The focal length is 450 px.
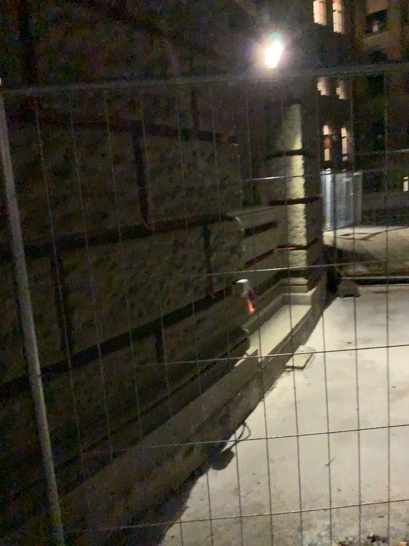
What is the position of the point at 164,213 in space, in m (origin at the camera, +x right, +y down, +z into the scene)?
(-0.21, -0.29, 2.44)

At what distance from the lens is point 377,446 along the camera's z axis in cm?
270

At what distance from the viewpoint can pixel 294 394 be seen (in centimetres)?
242

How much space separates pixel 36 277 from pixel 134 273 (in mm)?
574

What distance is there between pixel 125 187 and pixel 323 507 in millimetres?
1834

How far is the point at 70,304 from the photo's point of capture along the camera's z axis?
1.91 metres

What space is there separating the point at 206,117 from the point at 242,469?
83.6 inches

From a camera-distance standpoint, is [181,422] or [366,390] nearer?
[181,422]

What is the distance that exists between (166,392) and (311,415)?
1687mm

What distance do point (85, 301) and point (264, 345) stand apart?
219 centimetres

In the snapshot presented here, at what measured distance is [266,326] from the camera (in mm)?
4188

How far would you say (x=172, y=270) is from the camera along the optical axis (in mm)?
2531

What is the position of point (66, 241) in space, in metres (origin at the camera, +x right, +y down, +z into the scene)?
(-0.59, -0.11, 1.95)

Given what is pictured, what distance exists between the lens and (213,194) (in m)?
2.90

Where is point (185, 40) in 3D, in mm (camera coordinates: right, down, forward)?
(-106, -1312, 2635)

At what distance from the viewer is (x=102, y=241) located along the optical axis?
215cm

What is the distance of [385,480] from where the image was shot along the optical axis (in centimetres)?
243

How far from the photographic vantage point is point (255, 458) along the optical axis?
2639 millimetres

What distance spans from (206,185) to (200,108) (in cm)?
48
